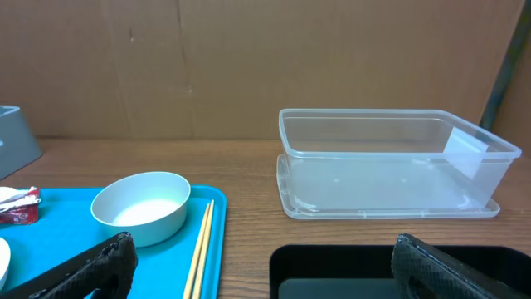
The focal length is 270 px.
Would the centre of the photo get closer to the white bowl at (138, 206) if the white bowl at (138, 206) were nudged slightly leftward?
Answer: no
If you covered the left half of this photo with your hand, would most of the white bowl at (138, 206) still be visible?
Answer: no
